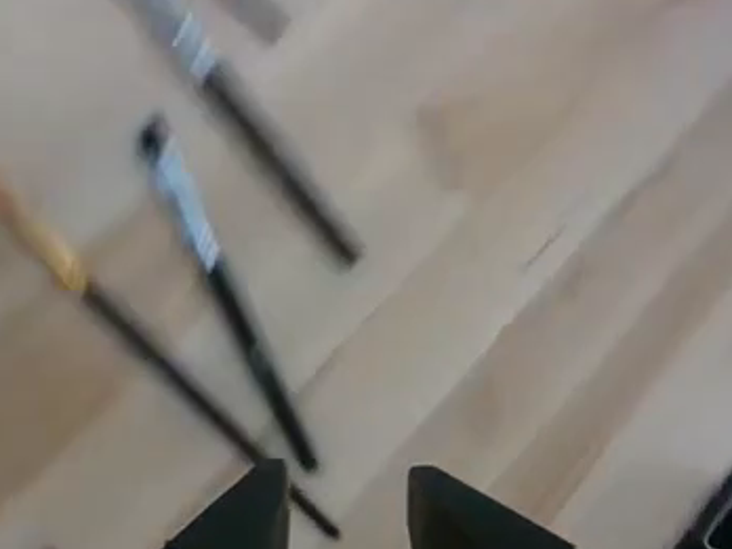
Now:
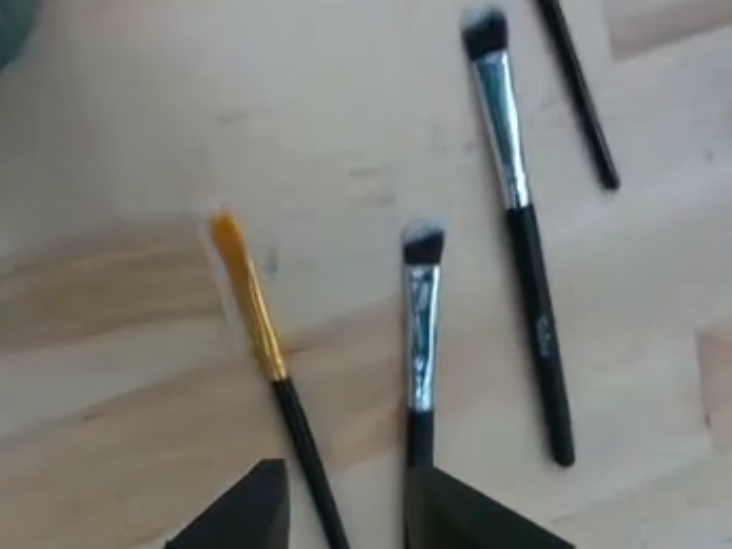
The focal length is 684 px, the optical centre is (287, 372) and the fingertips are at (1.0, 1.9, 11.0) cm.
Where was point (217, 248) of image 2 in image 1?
out of view
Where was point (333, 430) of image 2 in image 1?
[155, 307]
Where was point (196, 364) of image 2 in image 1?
[9, 311]
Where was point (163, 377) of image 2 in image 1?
out of view
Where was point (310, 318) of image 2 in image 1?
[82, 236]
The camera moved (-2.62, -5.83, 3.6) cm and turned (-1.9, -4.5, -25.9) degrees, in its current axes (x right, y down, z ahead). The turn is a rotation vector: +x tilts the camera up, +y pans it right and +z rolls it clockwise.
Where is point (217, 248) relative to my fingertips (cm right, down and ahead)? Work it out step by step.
Match in image 1: out of view, so can't triangulate
Estimated depth ~ 18.0 cm
Right of the camera = (x - centre x) * depth / focal length = (217 - 287) * 18.0 / 684 = -1.8 cm
Down from the camera = (y - centre y) * depth / focal length = (248 - 372) * 18.0 / 684 = -3.3 cm
Offset = (right, down, depth) - fingertips = (-1.8, -3.3, 18.0) - (1.0, 1.9, 11.0) = (-2.8, -5.2, 7.0) cm
Between the fingers? no
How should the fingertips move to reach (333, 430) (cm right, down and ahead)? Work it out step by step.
Match in image 1: (155, 307)
Lens distortion: small
Corrected for the turn = (155, 307) rotated by (1.9, 4.5, 25.9) degrees = (254, 246)
Shift in y = 246 - 430 = -184 px
Pixels from centre = 246 - 372 = -126 px
Depth = (focal length * move down - pixels from centre * move ahead) / shift = (684 * (-5.83) - (-126) * 3.6) / (-184) = (-3987.72 - (-453.6)) / (-184) = -3534.12 / (-184) = 19.2 cm
Right of the camera = (x - centre x) * depth / focal length = (333 - 287) * 19.2 / 684 = 1.3 cm
Down from the camera = (y - centre y) * depth / focal length = (430 - 372) * 19.2 / 684 = 1.6 cm
Offset = (right, down, depth) - fingertips = (1.3, 1.6, 19.2) - (1.0, 1.9, 11.0) = (0.3, -0.3, 8.2) cm
Between the fingers? no
